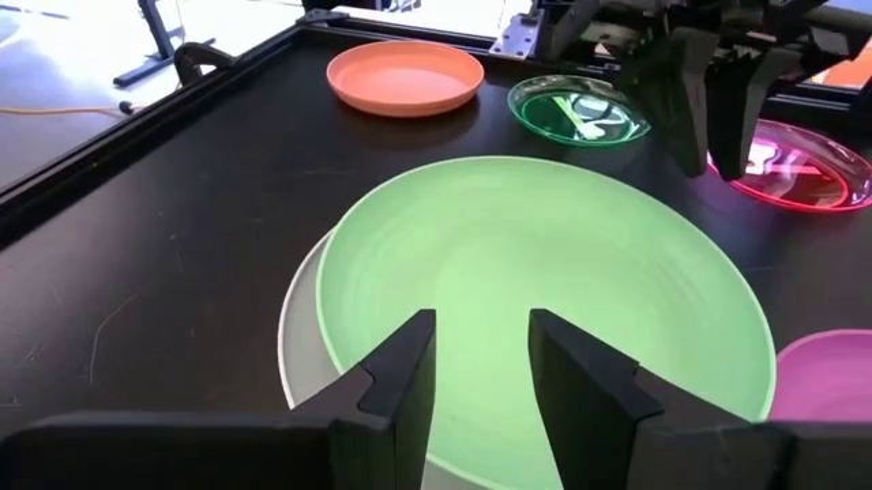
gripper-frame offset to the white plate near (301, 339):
left by 9 cm; down by 8 cm; forward by 13 cm
